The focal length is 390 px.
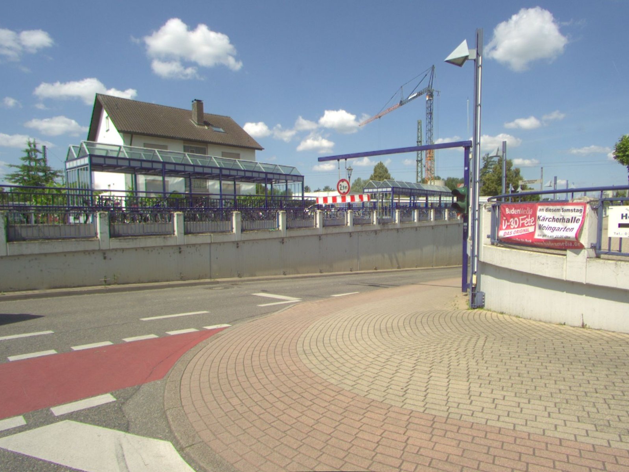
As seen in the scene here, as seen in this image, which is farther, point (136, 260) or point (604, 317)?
point (136, 260)

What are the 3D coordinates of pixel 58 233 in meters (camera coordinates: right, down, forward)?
(-7.76, -0.07, 12.16)

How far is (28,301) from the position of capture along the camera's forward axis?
411 inches

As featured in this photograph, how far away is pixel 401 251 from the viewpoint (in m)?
26.3

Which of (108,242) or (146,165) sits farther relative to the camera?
(146,165)

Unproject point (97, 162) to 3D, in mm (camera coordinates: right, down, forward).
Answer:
(-8122, -2641, 14984)

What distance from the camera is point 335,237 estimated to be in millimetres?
21138

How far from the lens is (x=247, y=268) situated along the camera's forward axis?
55.6 feet

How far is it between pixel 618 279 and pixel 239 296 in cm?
960

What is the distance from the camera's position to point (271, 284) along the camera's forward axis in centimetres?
1585

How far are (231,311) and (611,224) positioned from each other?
756 centimetres

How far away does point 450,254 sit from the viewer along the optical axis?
3208 centimetres

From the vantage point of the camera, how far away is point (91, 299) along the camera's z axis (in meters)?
10.9

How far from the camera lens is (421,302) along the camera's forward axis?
10255mm

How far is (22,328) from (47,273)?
17.5ft

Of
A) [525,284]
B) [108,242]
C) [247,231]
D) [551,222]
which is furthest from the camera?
[247,231]

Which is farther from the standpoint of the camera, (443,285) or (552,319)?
(443,285)

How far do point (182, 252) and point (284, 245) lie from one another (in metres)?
5.13

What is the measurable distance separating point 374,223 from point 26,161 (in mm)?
44254

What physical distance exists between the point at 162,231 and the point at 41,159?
143ft

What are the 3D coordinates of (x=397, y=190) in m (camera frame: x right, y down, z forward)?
(6.59, -3.46, 30.26)

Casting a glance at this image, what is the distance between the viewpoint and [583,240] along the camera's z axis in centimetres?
529

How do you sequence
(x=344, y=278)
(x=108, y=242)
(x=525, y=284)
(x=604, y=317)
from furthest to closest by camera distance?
1. (x=344, y=278)
2. (x=108, y=242)
3. (x=525, y=284)
4. (x=604, y=317)
